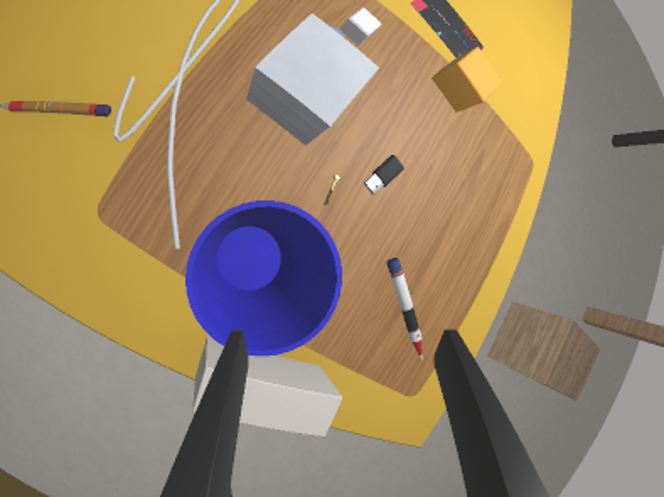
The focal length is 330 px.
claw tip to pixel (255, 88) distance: 18 centimeters.
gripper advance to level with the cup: 13 centimeters.
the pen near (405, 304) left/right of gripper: Right.
